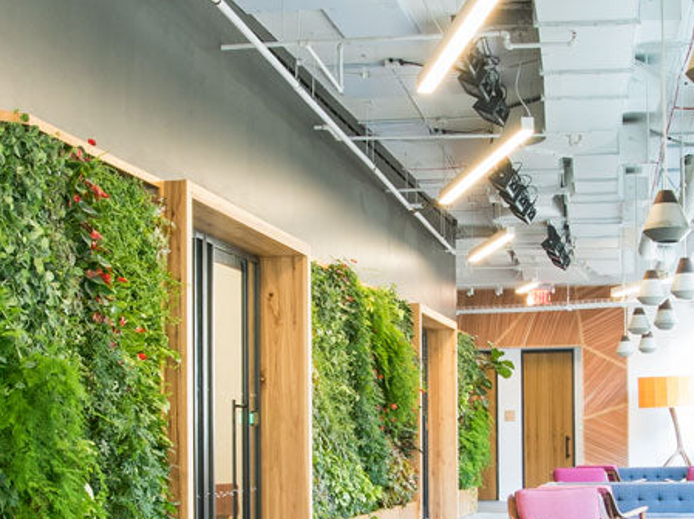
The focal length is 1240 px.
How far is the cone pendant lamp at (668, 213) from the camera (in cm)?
659.4
